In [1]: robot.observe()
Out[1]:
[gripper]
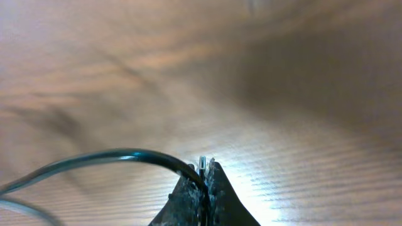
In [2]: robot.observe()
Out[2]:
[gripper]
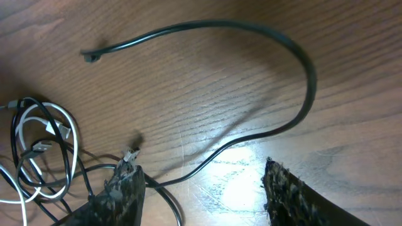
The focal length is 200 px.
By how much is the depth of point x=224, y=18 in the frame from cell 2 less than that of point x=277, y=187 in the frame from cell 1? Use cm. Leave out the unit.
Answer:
3.3
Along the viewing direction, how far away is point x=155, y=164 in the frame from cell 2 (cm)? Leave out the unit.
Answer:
20.1
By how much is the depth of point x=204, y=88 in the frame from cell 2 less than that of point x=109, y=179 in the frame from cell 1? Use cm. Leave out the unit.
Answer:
5.4
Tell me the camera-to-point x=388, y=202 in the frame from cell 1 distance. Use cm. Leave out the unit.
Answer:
16.3
